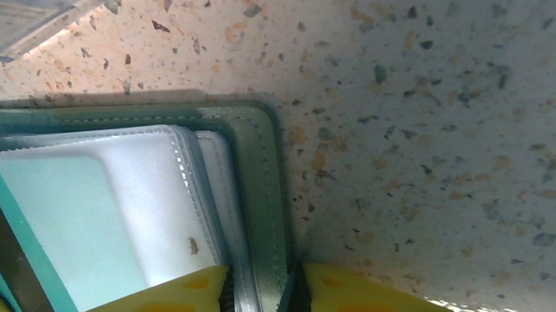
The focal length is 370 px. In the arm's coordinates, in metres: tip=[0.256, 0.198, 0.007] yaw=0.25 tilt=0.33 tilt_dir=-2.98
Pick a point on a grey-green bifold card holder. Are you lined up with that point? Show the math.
Grey-green bifold card holder: pixel (260, 160)
Spot straight below the gripper: (264, 280)
Gap right in the image ≈ -0.001 m
Gap up in the image ≈ 0.034 m
Image right, in the arm's axes = (cos(yaw), sin(yaw)) = (cos(0.25), sin(0.25)) = (0.969, 0.247)
Image up, in the arm's axes = (-sin(yaw), cos(yaw)) = (-0.247, 0.969)
Move = gap right × image right + gap up × image up = -0.001 × (0.969, 0.247) + 0.034 × (-0.247, 0.969) = (-0.009, 0.033) m
Goal = tip + move = (0.256, 0.198) + (-0.009, 0.033) = (0.247, 0.231) m
Length of the move = √((-0.009)² + 0.033²) = 0.034 m
Lined up (within 0.02 m)? 0.034 ≥ 0.02, so no
